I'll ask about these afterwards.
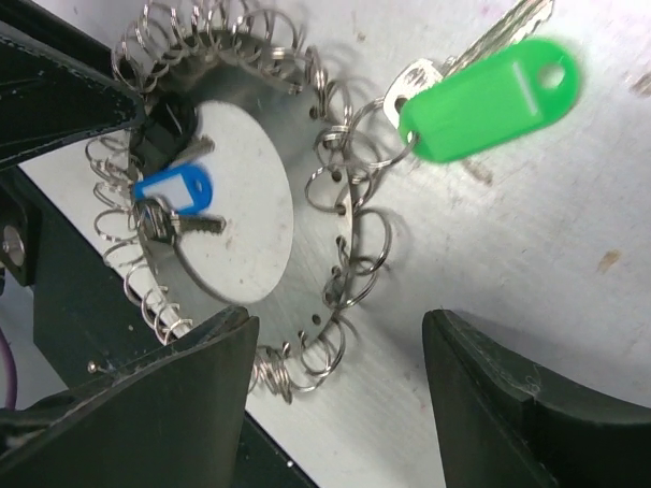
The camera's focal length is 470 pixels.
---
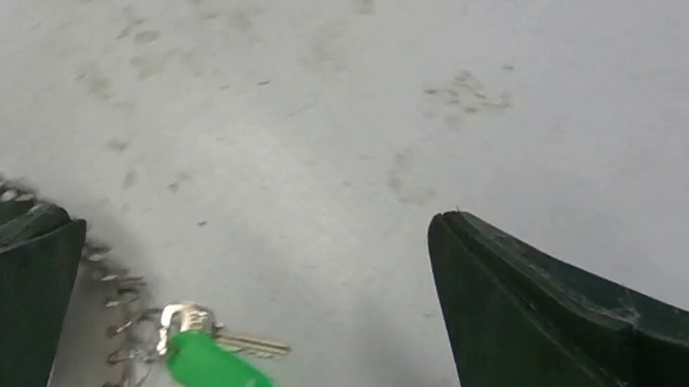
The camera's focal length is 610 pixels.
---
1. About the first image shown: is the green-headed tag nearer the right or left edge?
right
